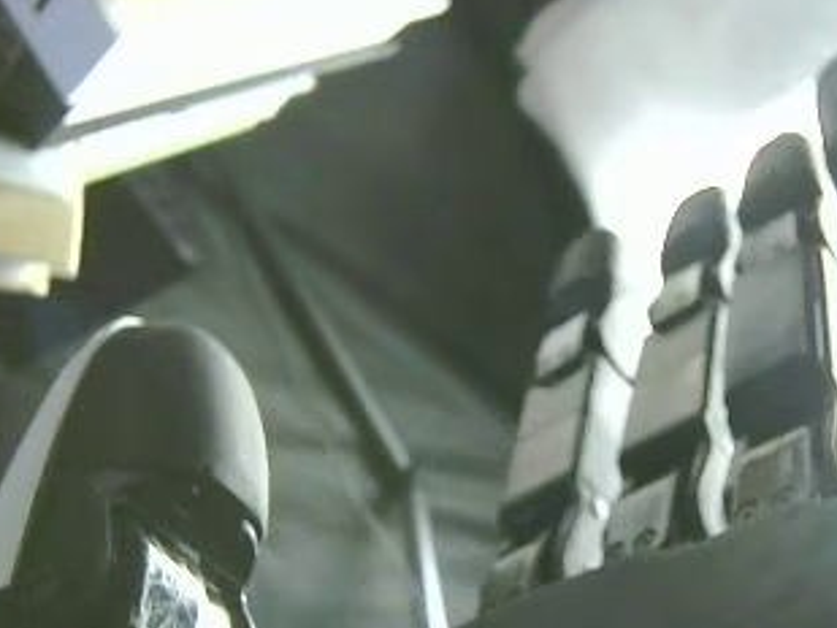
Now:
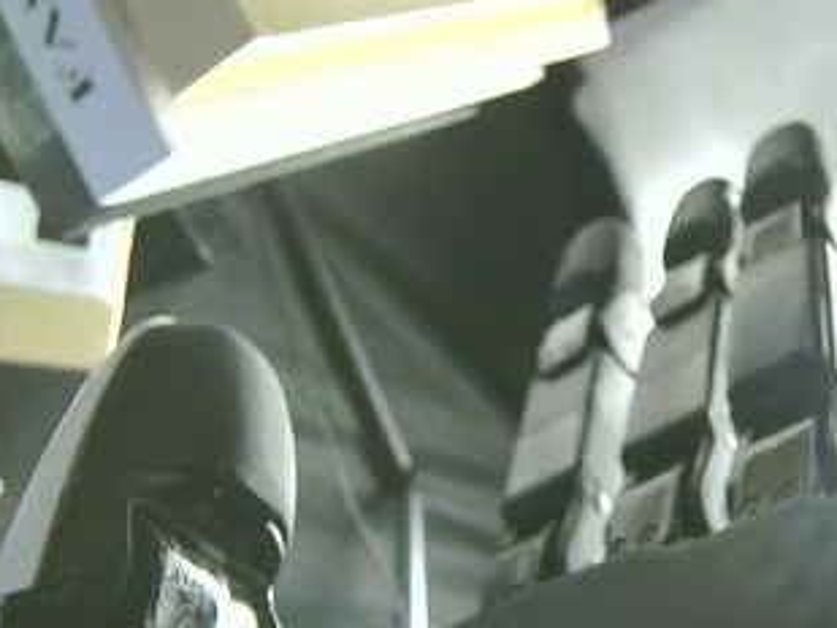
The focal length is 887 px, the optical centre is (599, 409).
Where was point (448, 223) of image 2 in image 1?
[416, 229]
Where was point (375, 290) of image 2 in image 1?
[354, 300]
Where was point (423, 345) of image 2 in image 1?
[408, 347]
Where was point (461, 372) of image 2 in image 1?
[448, 369]
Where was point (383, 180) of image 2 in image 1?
[349, 195]
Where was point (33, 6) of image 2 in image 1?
out of view
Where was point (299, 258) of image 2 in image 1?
[278, 276]
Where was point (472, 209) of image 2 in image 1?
[438, 214]
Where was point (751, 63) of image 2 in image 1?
[677, 31]
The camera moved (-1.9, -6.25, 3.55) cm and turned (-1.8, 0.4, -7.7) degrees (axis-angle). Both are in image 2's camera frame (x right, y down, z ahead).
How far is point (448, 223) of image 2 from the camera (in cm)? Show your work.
Match in image 1: (416, 229)
Lens distortion: small
Without the rotation = (416, 229) rotated by (1.8, -0.4, 7.7) degrees = (436, 176)
Shift in y = 176 − 223 = -47 px
Pixels from centre = 176 − 409 = -233 px
Depth = (focal length × move down − pixels from centre × move ahead) ÷ shift = (887 × (-6.25) − (-233) × 3.55) ÷ (-47) = (-5543.75 − (-827.15)) ÷ (-47) = -4716.6 ÷ (-47) = 100.4 cm
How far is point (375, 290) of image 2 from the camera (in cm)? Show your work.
Match in image 1: (354, 300)
Lens distortion: small
Without the rotation = (354, 300) rotated by (1.8, -0.4, 7.7) degrees = (365, 239)
Shift in y = 239 − 290 = -51 px
Pixels from centre = 239 − 409 = -170 px
Depth = (focal length × move down − pixels from centre × move ahead) ÷ shift = (887 × (-6.25) − (-170) × 3.55) ÷ (-51) = (-5543.75 − (-603.5)) ÷ (-51) = -4940.25 ÷ (-51) = 96.9 cm
